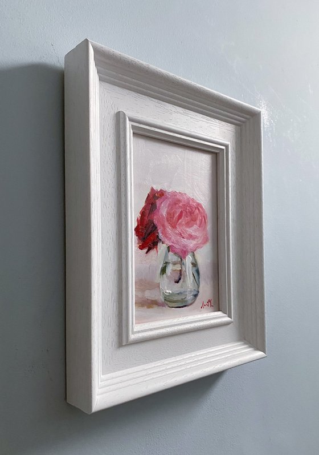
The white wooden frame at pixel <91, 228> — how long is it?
314 millimeters, roughly.
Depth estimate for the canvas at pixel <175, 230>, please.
It's roughly 657 millimeters from the lens.
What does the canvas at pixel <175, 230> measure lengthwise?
I'd guess 182 millimeters.
